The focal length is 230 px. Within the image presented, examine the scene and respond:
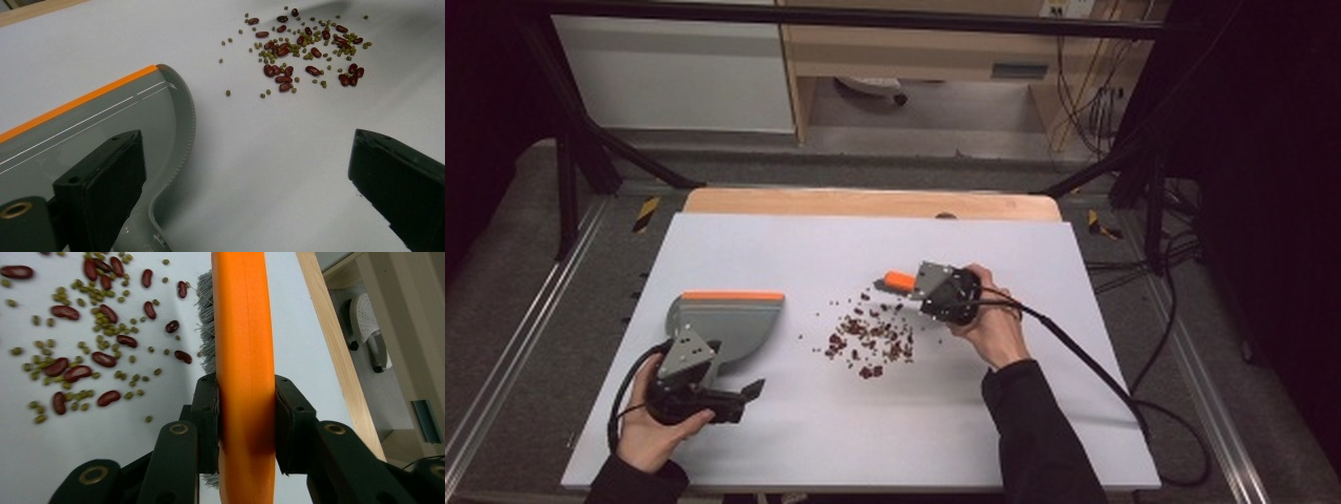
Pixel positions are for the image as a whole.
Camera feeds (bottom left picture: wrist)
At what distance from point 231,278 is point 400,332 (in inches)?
52.86

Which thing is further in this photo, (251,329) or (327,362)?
(327,362)

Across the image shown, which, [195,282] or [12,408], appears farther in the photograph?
[195,282]

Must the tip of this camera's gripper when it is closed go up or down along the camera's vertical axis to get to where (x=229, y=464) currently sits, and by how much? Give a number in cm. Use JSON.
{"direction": "down", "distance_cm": 2.6}

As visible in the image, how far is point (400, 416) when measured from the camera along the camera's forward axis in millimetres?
1769

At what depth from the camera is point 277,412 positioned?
8.5 centimetres

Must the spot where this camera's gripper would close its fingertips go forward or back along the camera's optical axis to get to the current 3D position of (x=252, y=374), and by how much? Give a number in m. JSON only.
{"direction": "back", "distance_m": 0.029}

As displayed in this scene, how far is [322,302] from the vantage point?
1.200ft

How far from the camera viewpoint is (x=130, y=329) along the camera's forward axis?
171mm

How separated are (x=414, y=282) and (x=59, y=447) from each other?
1370mm

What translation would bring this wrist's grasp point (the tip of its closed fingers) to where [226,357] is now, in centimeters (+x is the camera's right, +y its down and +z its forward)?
(-0.7, -1.4, -2.8)

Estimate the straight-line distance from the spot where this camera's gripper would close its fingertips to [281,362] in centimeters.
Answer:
15.6

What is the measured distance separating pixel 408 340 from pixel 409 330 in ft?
0.164

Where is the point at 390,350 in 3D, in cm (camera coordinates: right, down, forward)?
(85.7, -14.0, 114.9)

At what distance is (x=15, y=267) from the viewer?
0.138 metres

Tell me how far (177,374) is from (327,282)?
1494 mm

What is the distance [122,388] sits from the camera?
159 millimetres

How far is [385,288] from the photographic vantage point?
1093 millimetres

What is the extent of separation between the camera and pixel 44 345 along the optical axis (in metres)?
0.140

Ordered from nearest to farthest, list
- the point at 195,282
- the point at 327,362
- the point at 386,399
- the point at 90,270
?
the point at 90,270
the point at 195,282
the point at 327,362
the point at 386,399

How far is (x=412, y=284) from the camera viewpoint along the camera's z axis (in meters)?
1.014

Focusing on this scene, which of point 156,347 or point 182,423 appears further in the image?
point 156,347

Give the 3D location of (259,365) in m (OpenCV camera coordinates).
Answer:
(0.014, -0.004, 0.084)

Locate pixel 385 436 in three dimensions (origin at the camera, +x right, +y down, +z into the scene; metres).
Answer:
(1.150, 0.411, 1.590)

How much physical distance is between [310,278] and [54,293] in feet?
1.127

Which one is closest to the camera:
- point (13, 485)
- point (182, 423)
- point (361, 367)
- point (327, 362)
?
point (182, 423)

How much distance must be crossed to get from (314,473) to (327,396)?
245 mm
